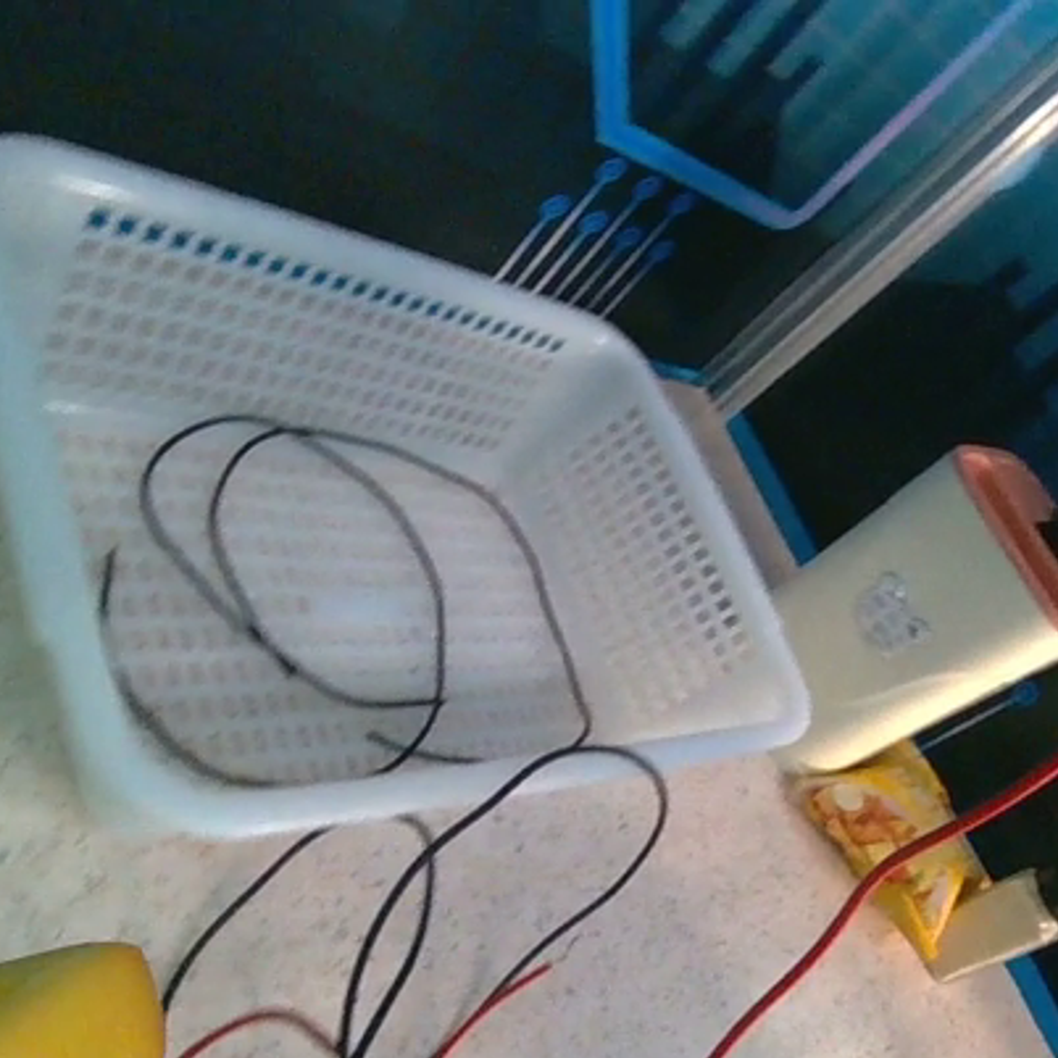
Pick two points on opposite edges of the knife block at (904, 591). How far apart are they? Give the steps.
Actual size ≈ 12.5 cm
Endpoints: (868, 518), (962, 709)
Size in pixels = √((962 - 868)² + (709 - 518)²) = 213 px
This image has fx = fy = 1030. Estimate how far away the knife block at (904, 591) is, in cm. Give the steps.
Depth = focal length · actual size / size in pixels = 1030 · 12.5 / 213 = 60.4 cm
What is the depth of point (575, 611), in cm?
57.7
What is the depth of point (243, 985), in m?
0.361
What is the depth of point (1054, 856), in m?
0.764
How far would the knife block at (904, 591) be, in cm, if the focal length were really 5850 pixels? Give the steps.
Depth = focal length · actual size / size in pixels = 5850 · 12.5 / 213 = 343.3 cm
